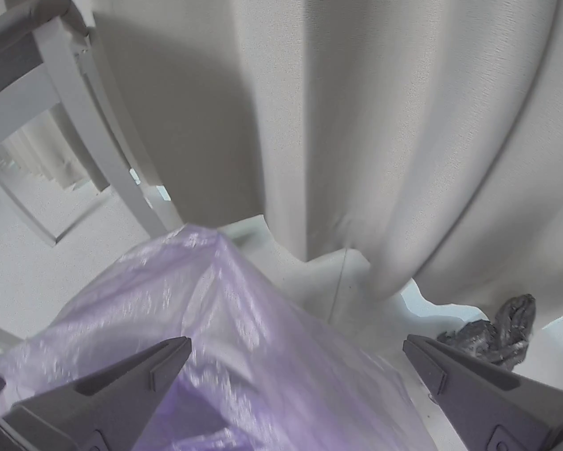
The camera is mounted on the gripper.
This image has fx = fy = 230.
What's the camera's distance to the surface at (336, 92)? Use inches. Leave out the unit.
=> 7.3
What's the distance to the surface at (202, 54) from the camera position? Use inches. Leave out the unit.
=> 9.1
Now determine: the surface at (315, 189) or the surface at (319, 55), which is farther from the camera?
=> surface at (315, 189)
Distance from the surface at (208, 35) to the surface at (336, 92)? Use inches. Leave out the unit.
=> 6.7
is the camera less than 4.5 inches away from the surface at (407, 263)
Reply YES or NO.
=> NO
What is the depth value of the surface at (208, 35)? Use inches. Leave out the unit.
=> 8.5
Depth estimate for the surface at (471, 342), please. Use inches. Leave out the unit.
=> 8.5
